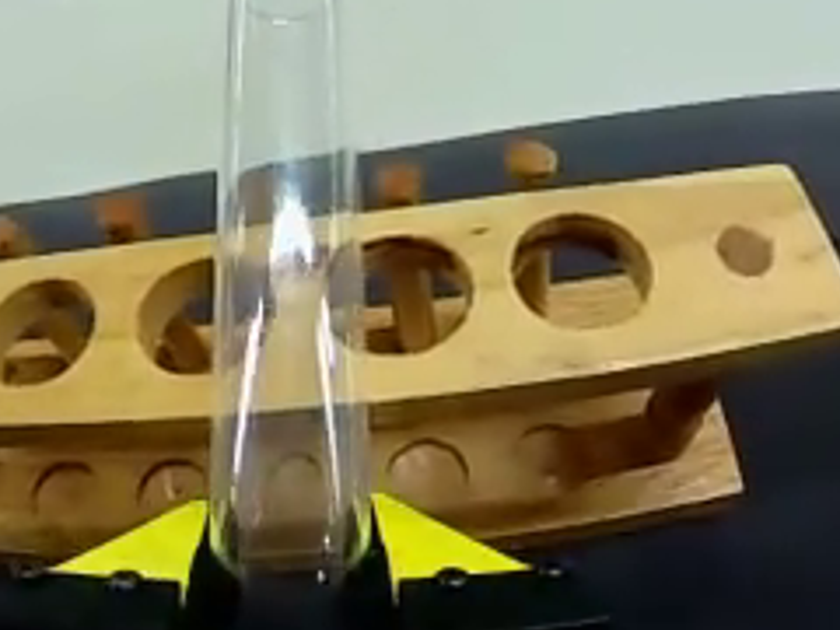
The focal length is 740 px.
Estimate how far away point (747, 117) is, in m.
0.235
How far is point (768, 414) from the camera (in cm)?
16.4
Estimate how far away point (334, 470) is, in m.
0.097
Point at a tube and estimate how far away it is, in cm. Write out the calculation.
Pixel: (292, 470)
Opposite edges: (211, 521), (369, 521)
Apparent size = 369 - 211 = 158 px
True size: about 2.2 cm
Depth = focal length * true size / apparent size = 740 * 2.2 / 158 = 10.3 cm
